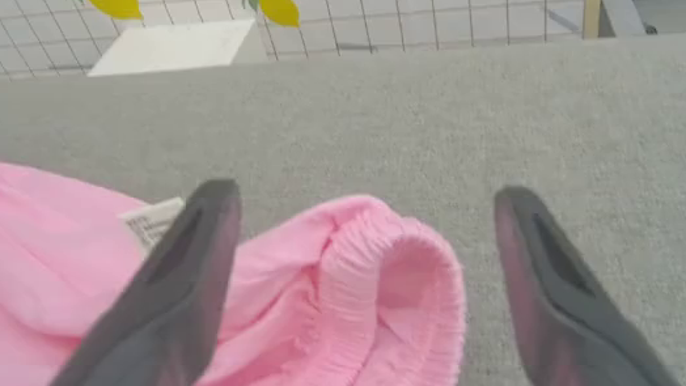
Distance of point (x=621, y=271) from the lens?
21.7 cm
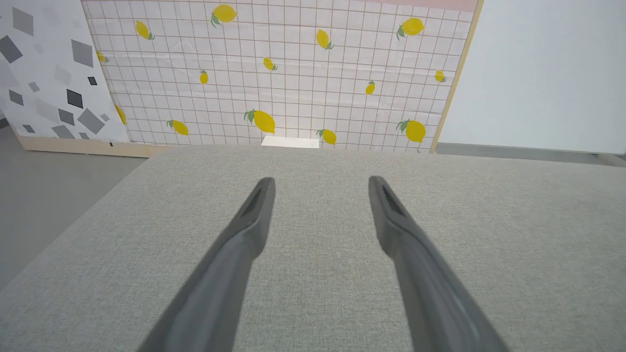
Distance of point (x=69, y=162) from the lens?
94.3 cm
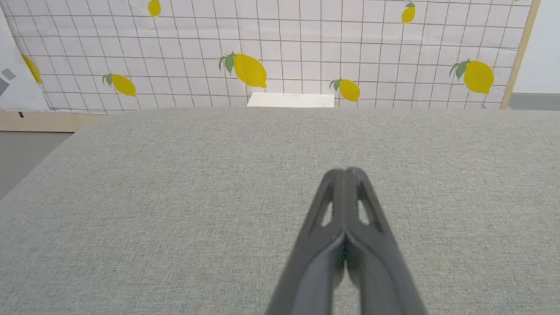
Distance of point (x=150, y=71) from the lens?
92.0 cm
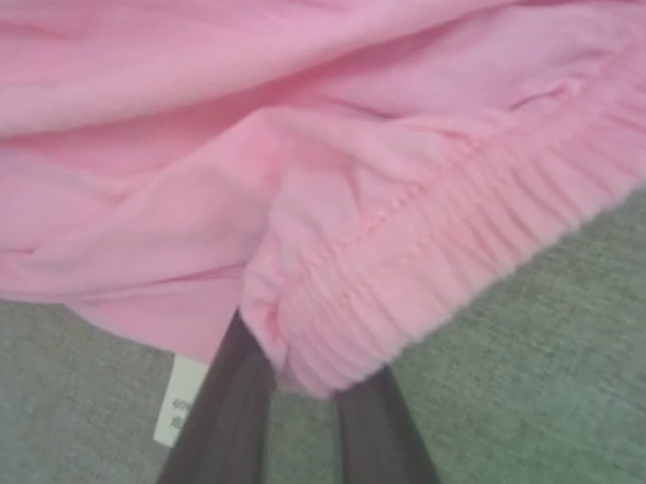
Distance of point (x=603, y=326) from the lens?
8.8 cm
